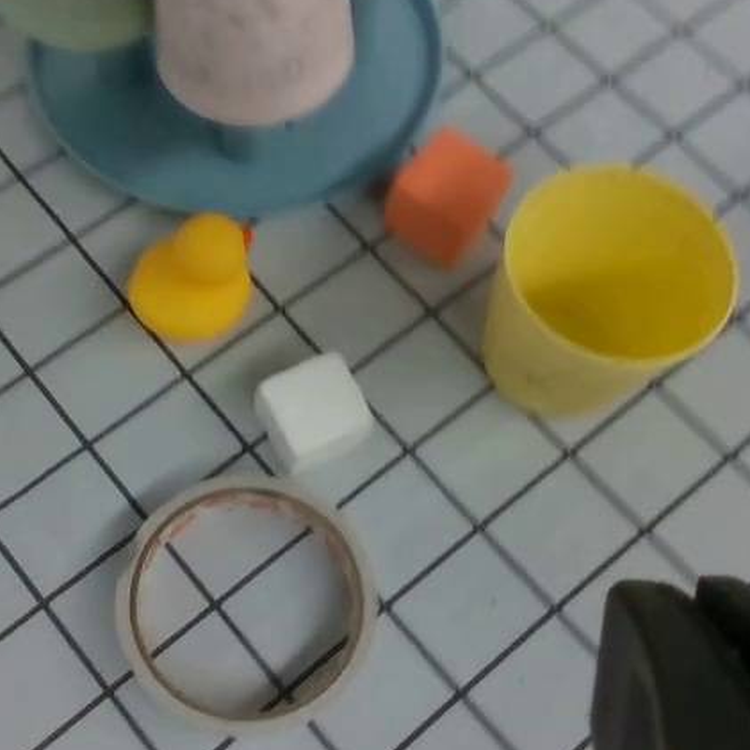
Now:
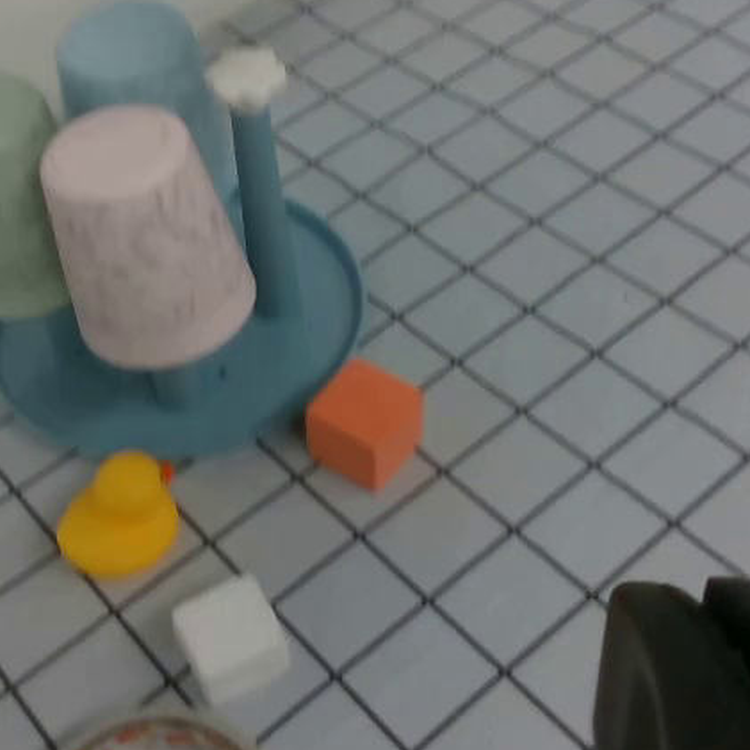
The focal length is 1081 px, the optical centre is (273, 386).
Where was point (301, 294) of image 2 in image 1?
[370, 40]
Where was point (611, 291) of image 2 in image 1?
[693, 69]
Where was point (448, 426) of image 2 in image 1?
hidden
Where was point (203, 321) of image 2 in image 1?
[304, 78]
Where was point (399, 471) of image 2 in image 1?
[472, 247]
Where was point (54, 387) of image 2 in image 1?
[106, 124]
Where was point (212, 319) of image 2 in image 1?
[312, 76]
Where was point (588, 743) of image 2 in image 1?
[646, 528]
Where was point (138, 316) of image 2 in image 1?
[241, 68]
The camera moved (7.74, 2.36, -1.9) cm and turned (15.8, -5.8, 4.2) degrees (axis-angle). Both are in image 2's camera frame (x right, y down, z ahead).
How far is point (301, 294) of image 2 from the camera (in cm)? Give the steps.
Same point in image 1: (370, 40)
Lens distortion: small
Corrected for the turn = (370, 40) rotated by (-15.8, 5.8, -4.2) degrees = (461, 337)
Parallax in x = 461 − 301 = 160 px
Pixels from centre = 461 − 273 = 188 px
Depth = (focal length × move right − pixels from centre × move ahead) / parallax = (1081 × 7.74 − 188 × (-1.9)) / 160 = (8366.94 − (-357.2)) / 160 = 8724.14 / 160 = 54.5 cm
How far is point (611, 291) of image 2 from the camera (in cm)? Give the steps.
Same point in image 1: (693, 69)
Lens distortion: small
Corrected for the turn = (693, 69) rotated by (-15.8, 5.8, -4.2) degrees = (788, 335)
Parallax in x = 788 − 611 = 177 px
Pixels from centre = 788 − 273 = 515 px
Depth = (focal length × move right − pixels from centre × move ahead) / parallax = (1081 × 7.74 − 515 × (-1.9)) / 177 = (8366.94 − (-978.5)) / 177 = 9345.44 / 177 = 52.8 cm
